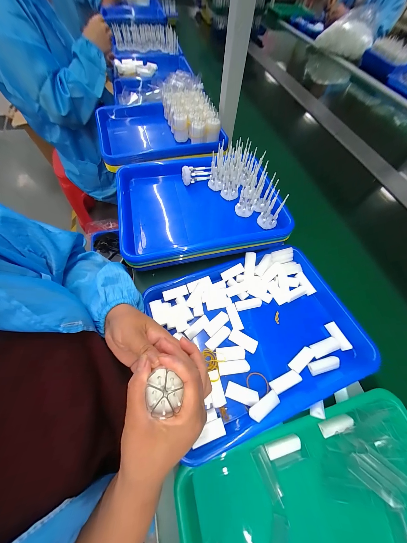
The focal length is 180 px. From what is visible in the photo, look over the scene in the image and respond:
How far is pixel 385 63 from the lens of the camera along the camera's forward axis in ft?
3.085

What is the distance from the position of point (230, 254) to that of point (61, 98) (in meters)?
0.733

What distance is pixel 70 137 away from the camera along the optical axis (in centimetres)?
69.5

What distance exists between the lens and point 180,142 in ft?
1.678

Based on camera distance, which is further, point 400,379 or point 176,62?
point 176,62

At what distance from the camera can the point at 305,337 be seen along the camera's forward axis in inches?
12.32

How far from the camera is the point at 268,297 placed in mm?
341

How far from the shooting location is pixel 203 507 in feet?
0.749

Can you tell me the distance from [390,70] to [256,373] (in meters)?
1.582

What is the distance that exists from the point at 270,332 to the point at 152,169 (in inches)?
16.89

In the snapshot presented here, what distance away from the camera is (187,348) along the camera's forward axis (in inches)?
8.54

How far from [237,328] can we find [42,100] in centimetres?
88.5

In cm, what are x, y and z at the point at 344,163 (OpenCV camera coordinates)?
(59.5, -45.8, 76.8)

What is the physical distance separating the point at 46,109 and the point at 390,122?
63.41 inches

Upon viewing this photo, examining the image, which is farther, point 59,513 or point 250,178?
point 250,178

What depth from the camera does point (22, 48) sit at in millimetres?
491

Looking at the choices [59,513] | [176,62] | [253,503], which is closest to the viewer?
[59,513]

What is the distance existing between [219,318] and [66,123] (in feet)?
2.765

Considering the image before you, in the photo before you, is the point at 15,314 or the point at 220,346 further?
the point at 220,346

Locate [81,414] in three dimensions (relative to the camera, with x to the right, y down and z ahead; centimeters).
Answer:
(-12.8, 14.9, 18.9)

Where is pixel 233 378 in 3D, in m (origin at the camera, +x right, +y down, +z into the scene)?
(0.046, 0.166, 0.280)

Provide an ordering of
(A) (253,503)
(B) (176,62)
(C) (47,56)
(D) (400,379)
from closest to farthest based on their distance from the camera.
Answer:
(A) (253,503) → (C) (47,56) → (D) (400,379) → (B) (176,62)

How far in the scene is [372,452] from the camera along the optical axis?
0.777 feet
